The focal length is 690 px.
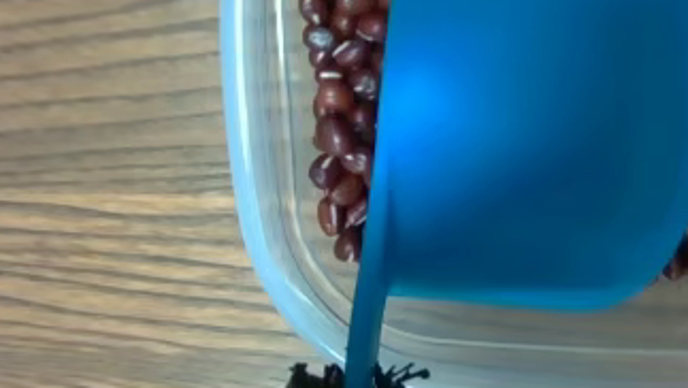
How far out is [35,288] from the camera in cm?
23.7

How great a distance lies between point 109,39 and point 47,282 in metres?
0.086

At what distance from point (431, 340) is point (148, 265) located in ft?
0.305

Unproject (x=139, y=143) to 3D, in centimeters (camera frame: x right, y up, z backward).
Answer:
(-6.3, 1.6, -21.4)

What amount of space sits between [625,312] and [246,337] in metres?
0.116

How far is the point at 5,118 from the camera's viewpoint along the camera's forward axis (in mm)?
221

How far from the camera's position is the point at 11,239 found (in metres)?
0.233

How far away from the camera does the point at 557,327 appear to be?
0.660 feet

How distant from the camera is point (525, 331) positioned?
20.4cm

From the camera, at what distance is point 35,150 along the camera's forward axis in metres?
0.222

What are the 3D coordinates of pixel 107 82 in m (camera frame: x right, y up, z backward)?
(-0.072, 0.034, -0.210)

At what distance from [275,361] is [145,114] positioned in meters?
0.088

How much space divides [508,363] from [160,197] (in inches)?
4.63

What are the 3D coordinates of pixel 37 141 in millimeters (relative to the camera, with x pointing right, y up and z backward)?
(-97, 17, -221)

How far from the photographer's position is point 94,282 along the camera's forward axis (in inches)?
9.10

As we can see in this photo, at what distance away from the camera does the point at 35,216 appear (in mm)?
229

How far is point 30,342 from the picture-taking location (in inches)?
9.58
